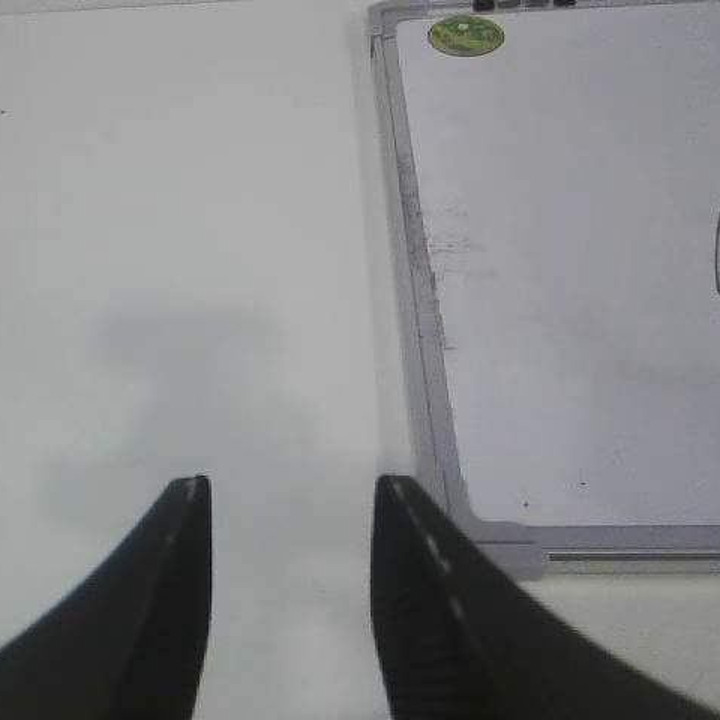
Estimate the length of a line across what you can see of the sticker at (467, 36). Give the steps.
Physical size ≈ 5.6 cm
Endpoints: (428, 36), (504, 36)
Apparent size = 504 − 428 = 76 px
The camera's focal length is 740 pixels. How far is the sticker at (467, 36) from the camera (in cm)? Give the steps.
Distance = focal length × physical size / apparent size = 740 × 5.6 / 76 = 54.5 cm
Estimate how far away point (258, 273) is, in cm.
43.4
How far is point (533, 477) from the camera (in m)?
0.332
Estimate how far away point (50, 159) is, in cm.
51.5
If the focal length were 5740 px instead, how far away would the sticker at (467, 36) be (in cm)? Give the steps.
Distance = focal length × physical size / apparent size = 5740 × 5.6 / 76 = 422.9 cm
